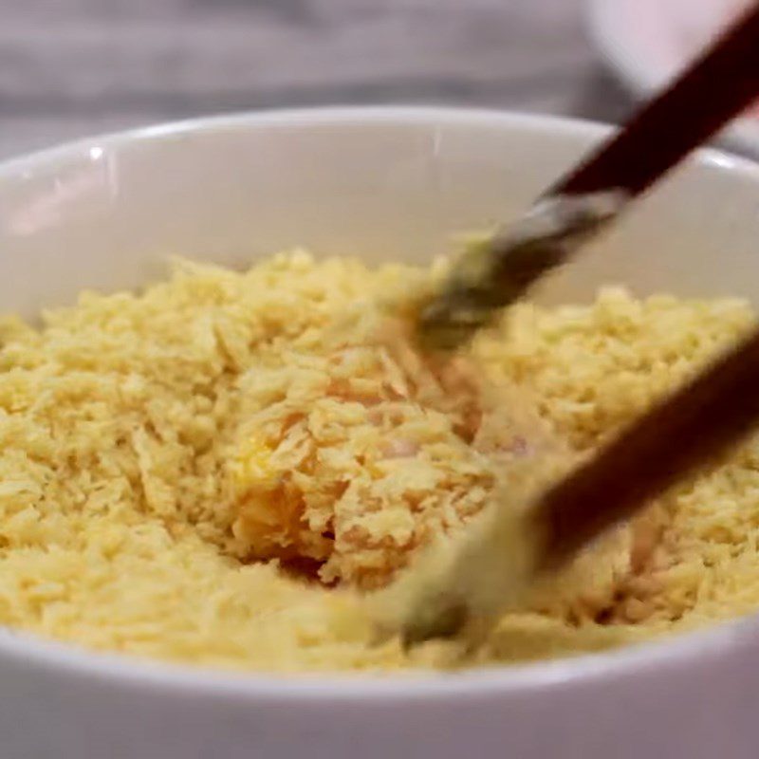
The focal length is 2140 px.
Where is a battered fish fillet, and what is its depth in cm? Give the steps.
Position in the image: (385, 459)
Opposite edges: (237, 456), (630, 530)
Size in pixels = √((630 - 237)² + (530 - 456)²) = 400 px
Actual size ≈ 8.0 cm
Distance = focal length · actual size / size in pixels = 2140 · 8.0 / 400 = 42.8 cm
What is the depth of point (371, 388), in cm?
43.6
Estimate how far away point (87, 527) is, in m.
0.42
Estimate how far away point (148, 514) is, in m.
0.44
